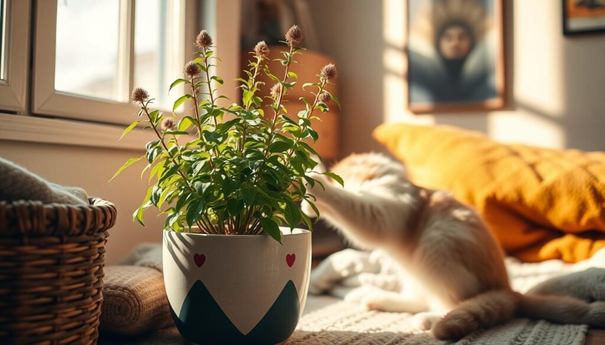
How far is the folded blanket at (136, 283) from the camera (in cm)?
86.9
